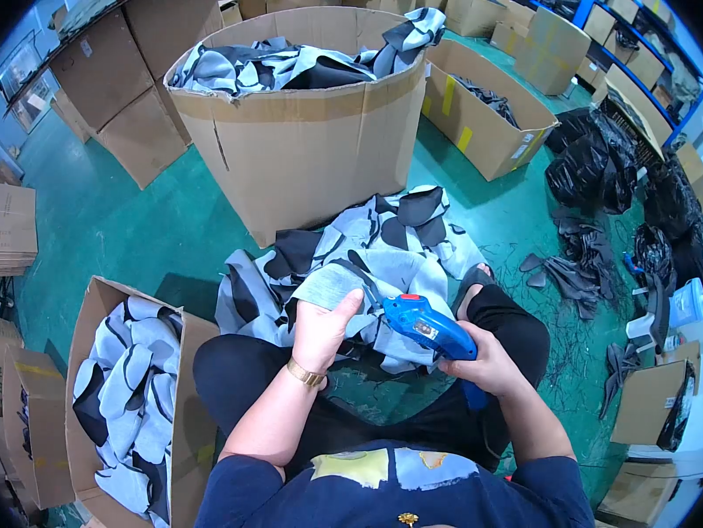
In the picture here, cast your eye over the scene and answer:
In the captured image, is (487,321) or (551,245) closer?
(487,321)

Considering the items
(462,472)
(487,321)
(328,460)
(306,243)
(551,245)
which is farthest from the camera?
(551,245)

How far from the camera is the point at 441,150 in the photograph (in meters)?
1.066

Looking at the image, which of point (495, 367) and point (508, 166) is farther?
point (508, 166)

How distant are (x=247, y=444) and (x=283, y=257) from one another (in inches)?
22.16

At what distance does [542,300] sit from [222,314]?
1127 millimetres

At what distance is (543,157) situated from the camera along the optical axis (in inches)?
43.25

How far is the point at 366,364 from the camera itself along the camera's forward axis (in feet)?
2.510

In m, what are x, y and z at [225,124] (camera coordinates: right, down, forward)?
(-0.243, -0.274, 0.432)

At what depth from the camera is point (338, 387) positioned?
29.09 inches

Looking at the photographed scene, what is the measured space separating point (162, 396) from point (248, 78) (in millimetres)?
844

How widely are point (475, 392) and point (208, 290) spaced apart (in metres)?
0.881

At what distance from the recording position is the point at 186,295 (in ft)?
2.765

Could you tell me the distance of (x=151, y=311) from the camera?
1.859ft

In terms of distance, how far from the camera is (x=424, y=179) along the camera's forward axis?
993 mm

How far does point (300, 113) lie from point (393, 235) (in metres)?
0.490

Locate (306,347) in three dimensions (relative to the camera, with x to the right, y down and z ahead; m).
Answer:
(-0.053, 0.099, 0.306)

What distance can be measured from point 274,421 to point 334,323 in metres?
0.151

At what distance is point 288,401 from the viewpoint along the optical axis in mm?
294

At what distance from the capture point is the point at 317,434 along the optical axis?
15.28 inches

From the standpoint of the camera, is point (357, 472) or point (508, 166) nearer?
point (357, 472)

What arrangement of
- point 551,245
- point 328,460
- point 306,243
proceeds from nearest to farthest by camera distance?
point 328,460 < point 306,243 < point 551,245

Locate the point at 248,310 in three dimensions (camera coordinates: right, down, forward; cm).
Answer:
(-30.2, 13.6, 74.4)
